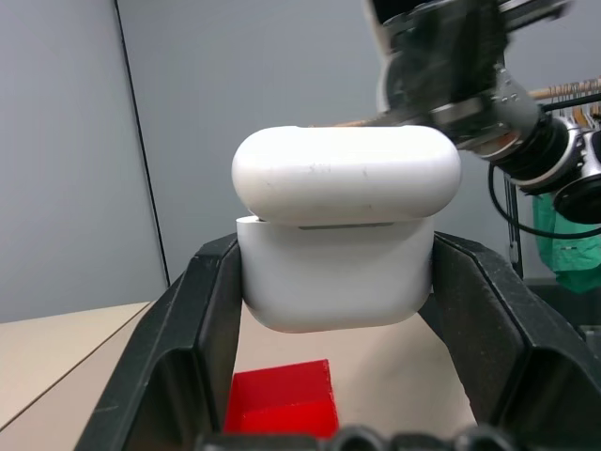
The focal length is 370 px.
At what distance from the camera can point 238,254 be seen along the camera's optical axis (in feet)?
0.299

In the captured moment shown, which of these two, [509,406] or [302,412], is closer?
[509,406]

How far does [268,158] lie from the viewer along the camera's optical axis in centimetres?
7.3

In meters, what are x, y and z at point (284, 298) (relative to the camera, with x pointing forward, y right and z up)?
(0.088, -0.004, -0.017)

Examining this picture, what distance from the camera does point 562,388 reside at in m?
0.060

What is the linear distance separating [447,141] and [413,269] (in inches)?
1.24

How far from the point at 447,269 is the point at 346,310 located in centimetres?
2.6

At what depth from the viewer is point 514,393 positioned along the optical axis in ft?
0.206

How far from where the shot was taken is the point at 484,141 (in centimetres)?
27.7

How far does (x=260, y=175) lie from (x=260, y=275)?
1.06 inches

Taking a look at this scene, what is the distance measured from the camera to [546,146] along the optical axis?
29.2cm

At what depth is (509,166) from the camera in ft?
1.027

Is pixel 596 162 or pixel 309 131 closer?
pixel 309 131

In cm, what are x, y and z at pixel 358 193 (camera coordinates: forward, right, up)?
(7.5, 1.2, 0.7)

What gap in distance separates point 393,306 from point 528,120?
0.851 ft

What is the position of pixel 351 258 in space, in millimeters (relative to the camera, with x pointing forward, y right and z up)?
(89, 12, -8)

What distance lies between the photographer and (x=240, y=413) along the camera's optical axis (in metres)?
0.257

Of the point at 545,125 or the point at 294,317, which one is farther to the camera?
the point at 545,125

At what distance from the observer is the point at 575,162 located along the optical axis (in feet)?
0.966

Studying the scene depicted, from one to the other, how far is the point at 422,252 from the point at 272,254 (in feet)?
0.121

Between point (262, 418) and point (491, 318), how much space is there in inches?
9.24

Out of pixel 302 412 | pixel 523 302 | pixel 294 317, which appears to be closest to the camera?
pixel 523 302

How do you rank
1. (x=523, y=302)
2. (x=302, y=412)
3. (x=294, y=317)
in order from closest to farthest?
(x=523, y=302), (x=294, y=317), (x=302, y=412)
